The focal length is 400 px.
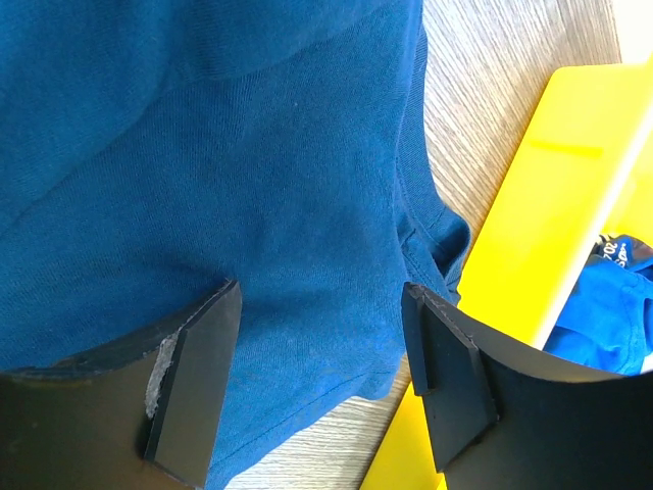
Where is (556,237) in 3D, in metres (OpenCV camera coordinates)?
(0.116, -0.004, 0.201)

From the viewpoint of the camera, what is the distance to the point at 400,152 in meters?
0.166

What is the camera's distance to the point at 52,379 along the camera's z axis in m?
0.051

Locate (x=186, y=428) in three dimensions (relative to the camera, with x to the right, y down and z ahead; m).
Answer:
(-0.035, 0.045, 0.096)

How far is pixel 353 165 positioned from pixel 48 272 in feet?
0.322

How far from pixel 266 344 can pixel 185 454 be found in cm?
5.8

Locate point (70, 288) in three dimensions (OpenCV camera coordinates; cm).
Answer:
(-7.4, 1.3, 11.4)

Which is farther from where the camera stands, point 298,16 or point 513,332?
point 513,332

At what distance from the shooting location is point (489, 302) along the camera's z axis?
22.4cm

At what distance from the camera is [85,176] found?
10.2 cm

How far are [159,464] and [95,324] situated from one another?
57mm

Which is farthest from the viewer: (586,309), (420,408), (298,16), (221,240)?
(586,309)

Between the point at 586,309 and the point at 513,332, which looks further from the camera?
the point at 586,309

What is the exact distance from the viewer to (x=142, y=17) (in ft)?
0.303

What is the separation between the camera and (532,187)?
0.220 metres

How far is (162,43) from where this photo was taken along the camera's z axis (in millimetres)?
98

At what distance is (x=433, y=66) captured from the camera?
0.581ft

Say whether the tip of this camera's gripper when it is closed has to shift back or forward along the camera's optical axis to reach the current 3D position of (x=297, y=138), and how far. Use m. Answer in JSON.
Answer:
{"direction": "back", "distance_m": 0.021}

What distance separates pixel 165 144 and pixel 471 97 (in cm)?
15.5

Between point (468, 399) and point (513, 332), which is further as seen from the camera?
point (513, 332)

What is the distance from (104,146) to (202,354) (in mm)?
60

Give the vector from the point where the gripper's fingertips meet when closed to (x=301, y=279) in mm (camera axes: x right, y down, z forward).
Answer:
(-7, -5, 1)

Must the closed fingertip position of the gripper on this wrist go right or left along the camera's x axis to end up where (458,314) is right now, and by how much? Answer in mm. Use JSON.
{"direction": "right", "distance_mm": 38}

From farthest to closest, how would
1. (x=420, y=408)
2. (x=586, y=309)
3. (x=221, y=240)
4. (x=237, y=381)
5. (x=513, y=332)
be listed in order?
1. (x=586, y=309)
2. (x=420, y=408)
3. (x=513, y=332)
4. (x=237, y=381)
5. (x=221, y=240)

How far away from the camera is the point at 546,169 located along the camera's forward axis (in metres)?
0.216

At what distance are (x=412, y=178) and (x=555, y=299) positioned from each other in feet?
0.313

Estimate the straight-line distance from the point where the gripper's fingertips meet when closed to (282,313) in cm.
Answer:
1.7
